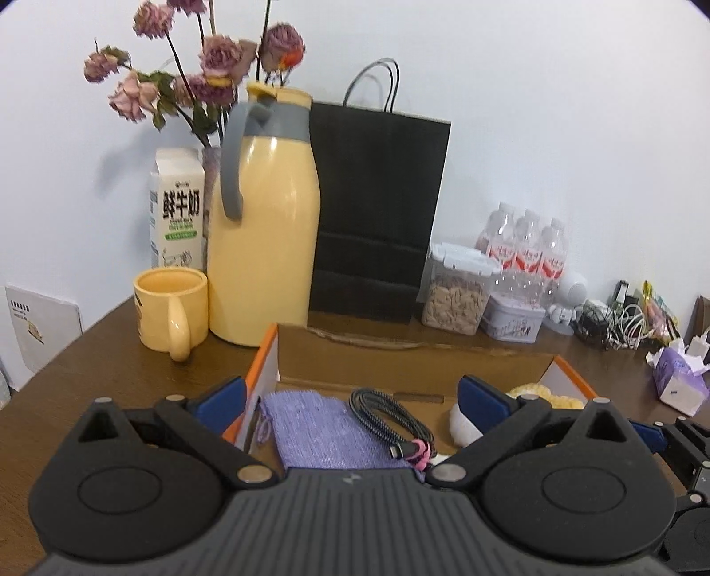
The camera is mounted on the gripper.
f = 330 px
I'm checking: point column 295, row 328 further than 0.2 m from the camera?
yes

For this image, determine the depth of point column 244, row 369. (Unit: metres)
0.355 m

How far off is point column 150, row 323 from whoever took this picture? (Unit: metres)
0.330 m

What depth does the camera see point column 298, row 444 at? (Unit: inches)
8.6 in

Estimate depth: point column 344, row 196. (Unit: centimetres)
48.5 cm

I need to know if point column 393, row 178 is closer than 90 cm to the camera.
yes

